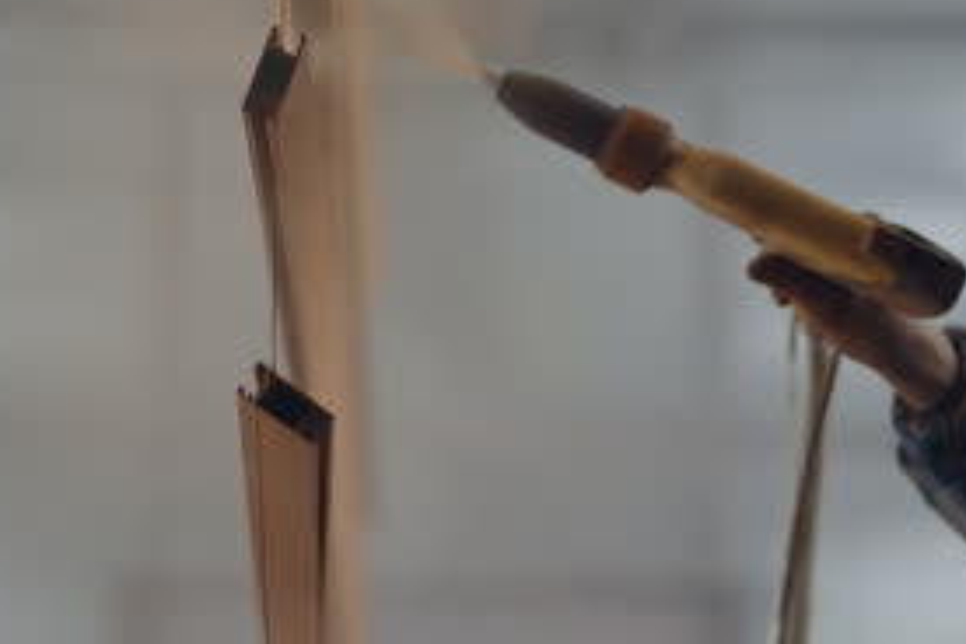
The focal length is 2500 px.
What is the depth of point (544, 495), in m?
1.945
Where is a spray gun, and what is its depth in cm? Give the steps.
Pixel: (740, 194)
Endpoints: (488, 78), (957, 295)
Apparent size = sqrt((957 - 488)**2 + (295 - 78)**2) = 517 px
Actual size ~ 31.0 cm
Depth = focal length * actual size / apparent size = 2500 * 31.0 / 517 = 149.9 cm
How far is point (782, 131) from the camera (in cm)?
207.5
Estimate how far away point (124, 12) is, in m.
1.797
